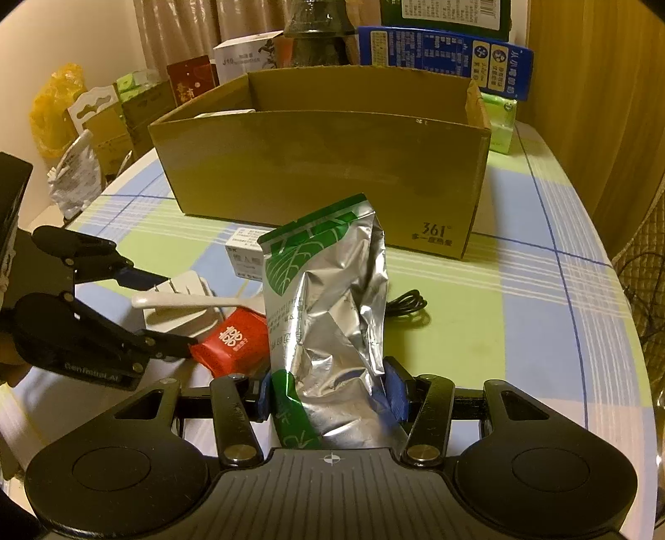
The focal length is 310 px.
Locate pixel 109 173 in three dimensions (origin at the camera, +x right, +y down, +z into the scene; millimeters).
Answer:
(-955, -430, 1047)

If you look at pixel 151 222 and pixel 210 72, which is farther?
pixel 210 72

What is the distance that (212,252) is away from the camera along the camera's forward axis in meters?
0.311

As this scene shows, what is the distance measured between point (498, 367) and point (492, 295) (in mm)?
71

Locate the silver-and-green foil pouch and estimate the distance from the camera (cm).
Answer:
(332,300), 11.6 cm

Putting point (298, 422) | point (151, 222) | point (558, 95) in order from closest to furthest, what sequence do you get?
point (298, 422), point (151, 222), point (558, 95)

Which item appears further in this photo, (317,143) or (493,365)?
(317,143)

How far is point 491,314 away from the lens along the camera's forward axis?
0.231 m

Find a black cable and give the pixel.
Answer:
(409, 305)

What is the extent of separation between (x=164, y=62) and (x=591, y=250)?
2188mm

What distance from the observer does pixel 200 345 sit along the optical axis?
19.9 centimetres

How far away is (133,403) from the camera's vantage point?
6.7 cm

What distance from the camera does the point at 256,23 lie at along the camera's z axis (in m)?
1.184

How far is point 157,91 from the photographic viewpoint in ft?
3.501

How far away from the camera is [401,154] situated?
0.730 feet

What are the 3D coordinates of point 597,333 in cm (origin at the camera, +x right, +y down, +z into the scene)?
(24.0, 5.3, 20.2)

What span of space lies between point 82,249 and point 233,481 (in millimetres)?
233

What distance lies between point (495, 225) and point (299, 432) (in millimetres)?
308

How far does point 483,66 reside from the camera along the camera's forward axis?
14.14 inches
